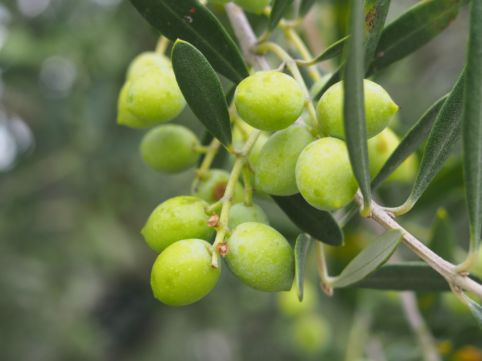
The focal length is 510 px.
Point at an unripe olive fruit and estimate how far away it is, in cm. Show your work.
Pixel: (372, 109)
Edges: (316, 113), (397, 106)
Apparent size = sqrt((397 - 316)**2 + (113 - 106)**2) = 81 px
Real size ~ 2.3 cm
Depth = focal length * real size / apparent size = 510 * 2.3 / 81 = 14.5 cm
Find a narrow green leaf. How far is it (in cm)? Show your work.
Pixel: (440, 140)
Edges: (410, 206), (464, 70)
Apparent size = sqrt((464 - 410)**2 + (206 - 70)**2) = 146 px
Real size ~ 4.5 cm
Depth = focal length * real size / apparent size = 510 * 4.5 / 146 = 15.7 cm
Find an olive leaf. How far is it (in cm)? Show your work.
Pixel: (202, 90)
Edges: (177, 40), (229, 145)
Apparent size = sqrt((229 - 177)**2 + (145 - 40)**2) = 117 px
Real size ~ 3.5 cm
Depth = focal length * real size / apparent size = 510 * 3.5 / 117 = 15.3 cm
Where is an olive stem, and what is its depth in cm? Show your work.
Pixel: (231, 192)
Edges: (211, 265), (255, 129)
Apparent size = sqrt((255 - 211)**2 + (265 - 129)**2) = 143 px
Real size ~ 4.4 cm
Depth = focal length * real size / apparent size = 510 * 4.4 / 143 = 15.7 cm
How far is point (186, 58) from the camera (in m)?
0.15
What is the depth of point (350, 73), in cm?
12.2
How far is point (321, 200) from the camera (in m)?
0.14
